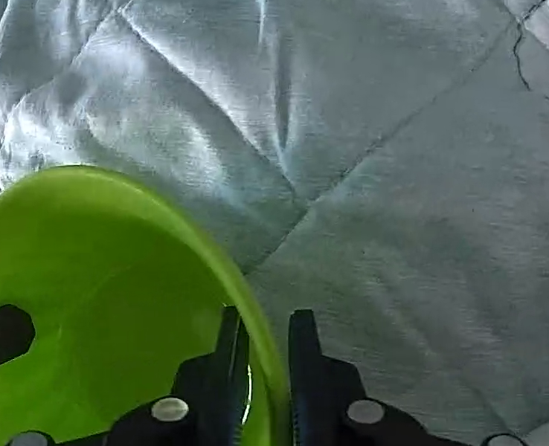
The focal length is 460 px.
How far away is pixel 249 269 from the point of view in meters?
0.150

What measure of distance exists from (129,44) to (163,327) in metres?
0.105

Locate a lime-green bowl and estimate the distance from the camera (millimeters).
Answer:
(108, 281), 160 millimeters

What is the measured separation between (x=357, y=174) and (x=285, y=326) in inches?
2.11

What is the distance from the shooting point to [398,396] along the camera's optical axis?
136mm

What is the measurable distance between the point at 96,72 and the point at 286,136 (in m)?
0.081

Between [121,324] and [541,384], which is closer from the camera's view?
[541,384]

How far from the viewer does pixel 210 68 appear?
149 mm

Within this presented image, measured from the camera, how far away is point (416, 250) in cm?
13.6

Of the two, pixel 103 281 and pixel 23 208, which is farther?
pixel 103 281

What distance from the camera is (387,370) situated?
0.451 ft

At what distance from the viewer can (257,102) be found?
0.483ft

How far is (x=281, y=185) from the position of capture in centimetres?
14.8

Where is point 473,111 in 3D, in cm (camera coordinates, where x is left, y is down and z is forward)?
(-6.2, -3.4, 13.0)

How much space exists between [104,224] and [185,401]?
8.0cm

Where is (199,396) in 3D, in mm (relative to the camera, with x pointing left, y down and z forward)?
(15, 35, 86)

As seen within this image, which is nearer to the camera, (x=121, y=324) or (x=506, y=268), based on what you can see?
(x=506, y=268)

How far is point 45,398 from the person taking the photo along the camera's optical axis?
0.150 metres
